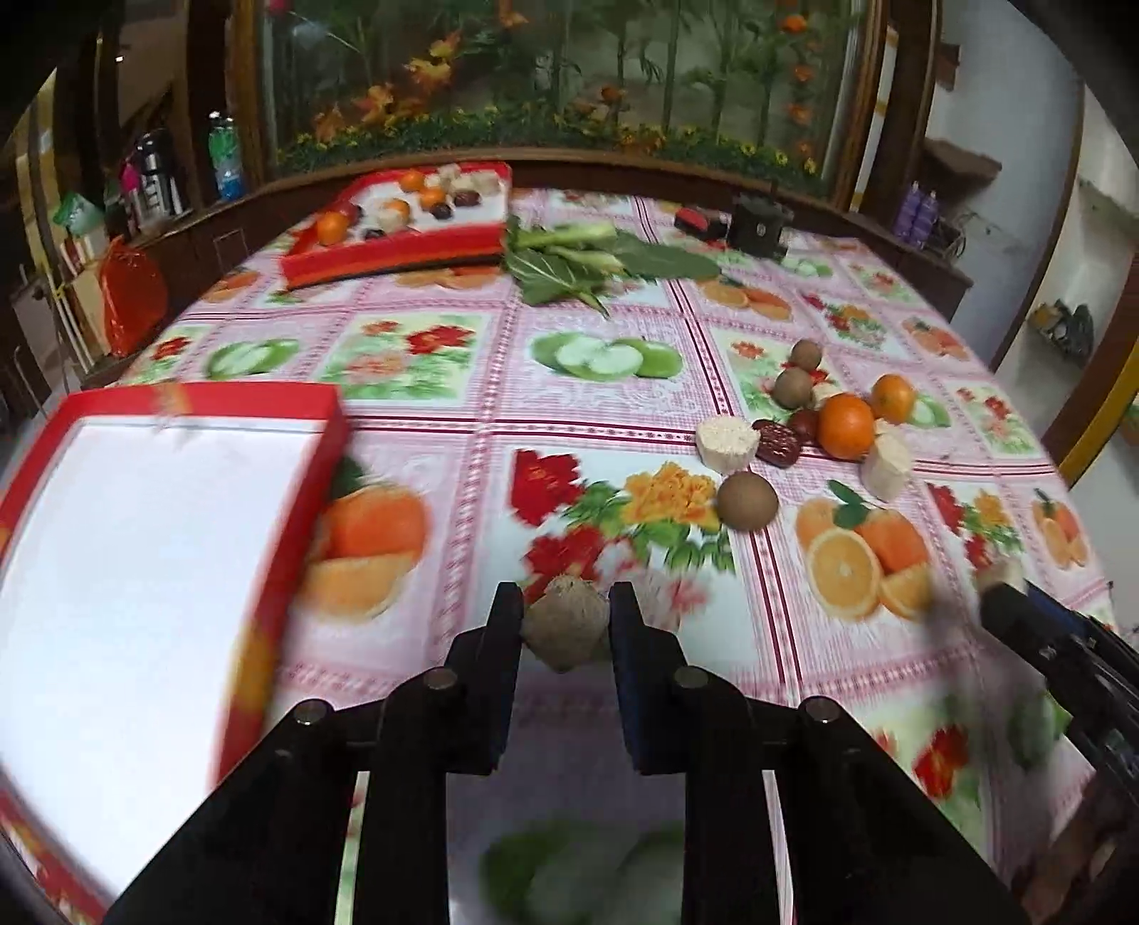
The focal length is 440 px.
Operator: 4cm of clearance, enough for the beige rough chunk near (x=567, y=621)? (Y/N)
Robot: Y
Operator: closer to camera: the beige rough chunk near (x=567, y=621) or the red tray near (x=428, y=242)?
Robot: the beige rough chunk
